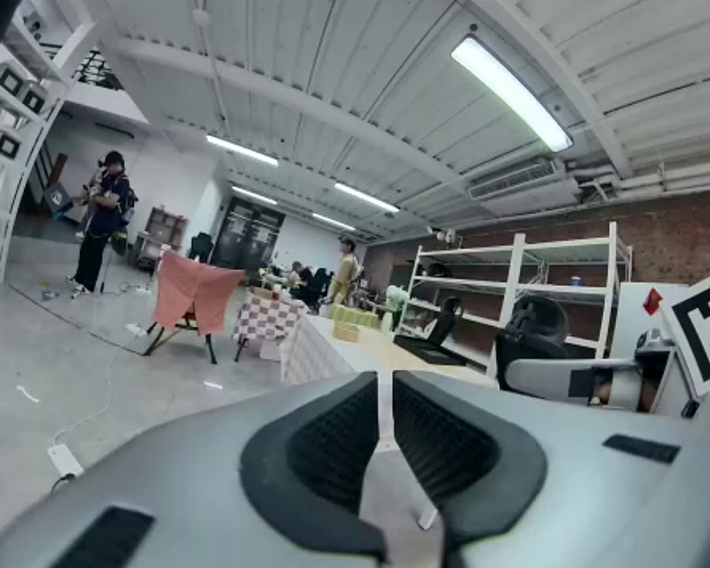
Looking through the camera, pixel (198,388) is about 1.6 m away.
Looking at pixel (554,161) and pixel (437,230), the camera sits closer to pixel (554,161).
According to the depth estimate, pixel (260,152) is 3.3 m from the camera.
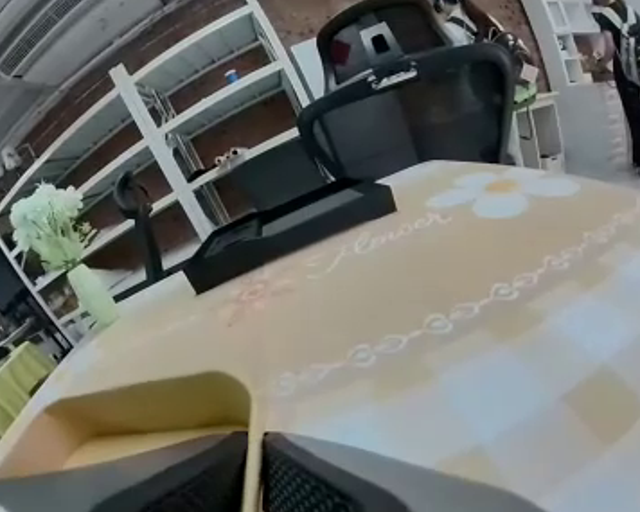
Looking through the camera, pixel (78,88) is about 1.8 m away.
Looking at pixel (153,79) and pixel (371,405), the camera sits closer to pixel (371,405).
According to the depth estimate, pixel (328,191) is 0.6 m from the camera.
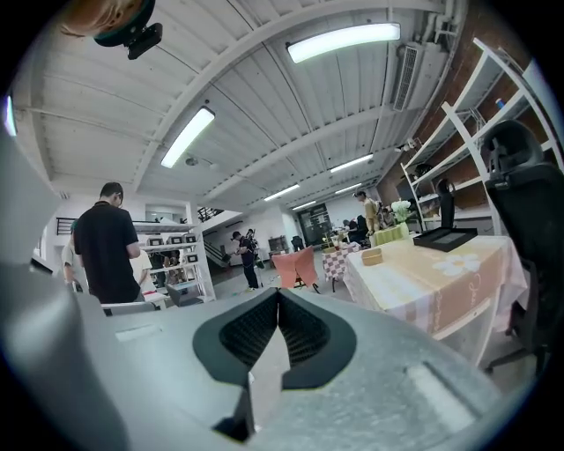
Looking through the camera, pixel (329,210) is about 5.0 m away.
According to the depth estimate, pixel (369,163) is 3.3 m from the camera.
